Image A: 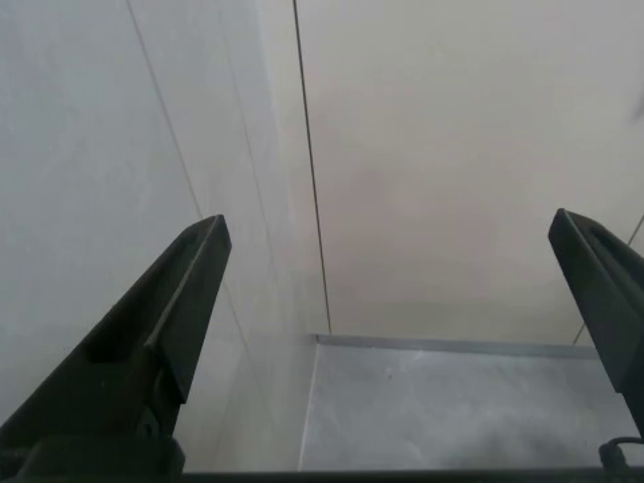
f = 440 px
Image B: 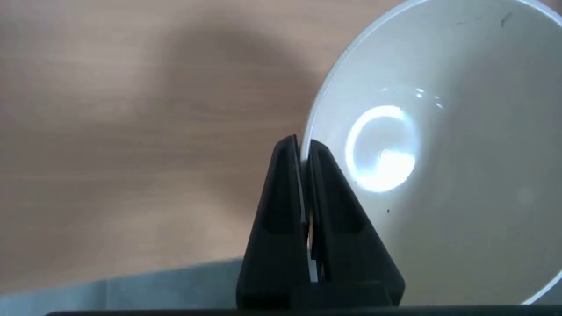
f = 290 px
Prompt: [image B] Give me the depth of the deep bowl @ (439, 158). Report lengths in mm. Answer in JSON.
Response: {"result_mm": 194}

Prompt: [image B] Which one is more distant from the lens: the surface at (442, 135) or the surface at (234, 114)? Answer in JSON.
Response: {"result": "surface at (234, 114)"}

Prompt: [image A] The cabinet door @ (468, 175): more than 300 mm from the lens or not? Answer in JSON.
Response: {"result": true}

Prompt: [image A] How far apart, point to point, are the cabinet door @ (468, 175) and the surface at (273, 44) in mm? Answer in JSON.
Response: {"result_mm": 238}

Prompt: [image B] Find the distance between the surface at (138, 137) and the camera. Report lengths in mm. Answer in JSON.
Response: {"result_mm": 215}

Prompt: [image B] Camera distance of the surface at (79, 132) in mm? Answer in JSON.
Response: {"result_mm": 203}

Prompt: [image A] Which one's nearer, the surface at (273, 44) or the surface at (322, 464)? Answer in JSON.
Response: {"result": "surface at (273, 44)"}

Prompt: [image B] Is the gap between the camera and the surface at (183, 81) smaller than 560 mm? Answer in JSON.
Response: {"result": true}

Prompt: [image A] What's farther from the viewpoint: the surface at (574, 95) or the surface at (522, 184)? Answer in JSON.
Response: {"result": "surface at (522, 184)"}

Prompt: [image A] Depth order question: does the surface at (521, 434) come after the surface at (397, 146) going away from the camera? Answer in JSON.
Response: {"result": true}

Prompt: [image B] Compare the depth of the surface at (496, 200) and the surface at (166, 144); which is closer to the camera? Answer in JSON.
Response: {"result": "surface at (496, 200)"}

